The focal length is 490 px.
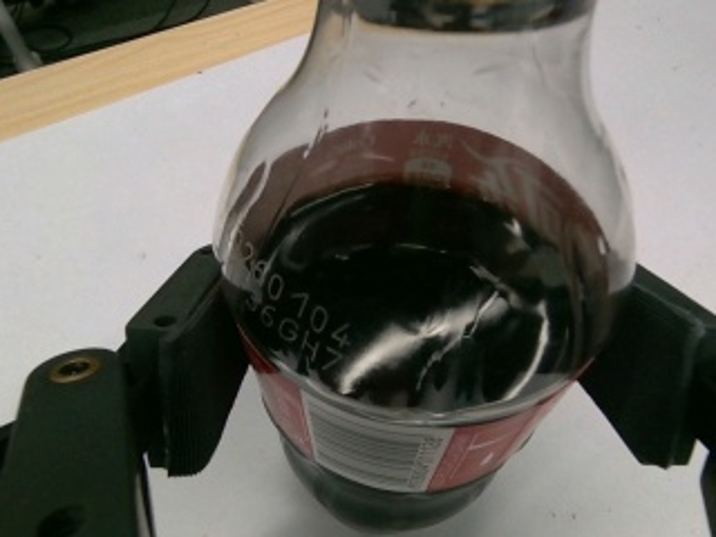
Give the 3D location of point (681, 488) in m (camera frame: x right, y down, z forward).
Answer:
(0.100, 0.068, 0.146)

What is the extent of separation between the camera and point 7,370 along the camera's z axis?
0.551ft

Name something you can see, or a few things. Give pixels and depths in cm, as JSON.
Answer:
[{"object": "bottle", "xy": [424, 325], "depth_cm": 6.8}]

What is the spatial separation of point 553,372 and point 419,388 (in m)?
0.020

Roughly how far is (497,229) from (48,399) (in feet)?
0.212

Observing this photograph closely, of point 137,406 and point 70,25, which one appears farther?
point 70,25

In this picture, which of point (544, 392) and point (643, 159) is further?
point (643, 159)

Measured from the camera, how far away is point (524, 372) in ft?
0.221

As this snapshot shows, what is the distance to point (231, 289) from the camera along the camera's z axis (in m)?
0.079

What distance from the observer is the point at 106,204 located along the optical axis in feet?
0.707

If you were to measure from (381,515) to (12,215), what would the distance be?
0.666ft

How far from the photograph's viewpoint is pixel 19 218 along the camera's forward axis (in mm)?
211

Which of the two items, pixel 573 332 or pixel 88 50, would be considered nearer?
pixel 573 332

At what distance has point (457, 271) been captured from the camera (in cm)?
6.8

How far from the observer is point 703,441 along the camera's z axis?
0.074 m

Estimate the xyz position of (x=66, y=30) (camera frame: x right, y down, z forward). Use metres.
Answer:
(-0.886, -0.725, 1.491)

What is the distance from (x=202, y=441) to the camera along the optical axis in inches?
3.17

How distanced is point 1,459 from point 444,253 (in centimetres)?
6.7
